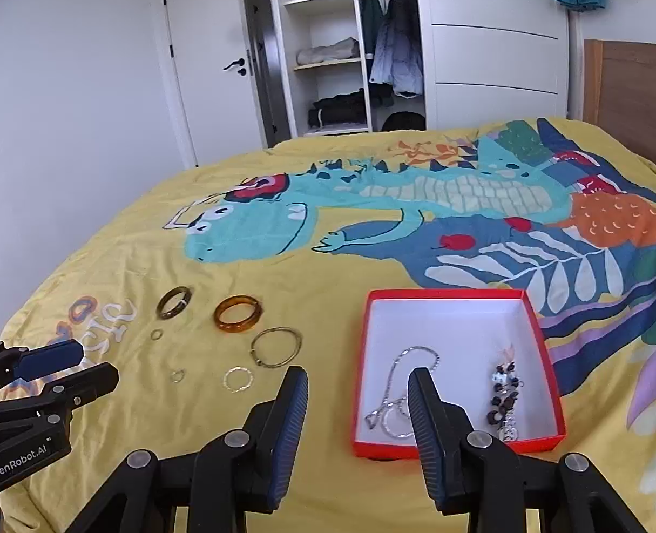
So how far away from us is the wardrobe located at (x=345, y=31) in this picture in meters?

1.66m, roughly.

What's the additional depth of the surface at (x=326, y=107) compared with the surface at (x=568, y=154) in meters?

The surface at (x=326, y=107) is farther by 0.97m.

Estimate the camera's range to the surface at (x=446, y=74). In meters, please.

Approximately 1.29m.

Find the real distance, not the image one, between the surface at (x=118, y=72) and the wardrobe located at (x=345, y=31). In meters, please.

1.48m or so.

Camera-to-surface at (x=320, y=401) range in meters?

Roughly 0.34m from the viewpoint.

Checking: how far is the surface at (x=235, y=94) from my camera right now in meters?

The camera is 1.81m from the surface at (x=235, y=94).

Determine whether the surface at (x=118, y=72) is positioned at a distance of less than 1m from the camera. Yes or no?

no

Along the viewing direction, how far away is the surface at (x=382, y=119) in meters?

Close to 1.80m.

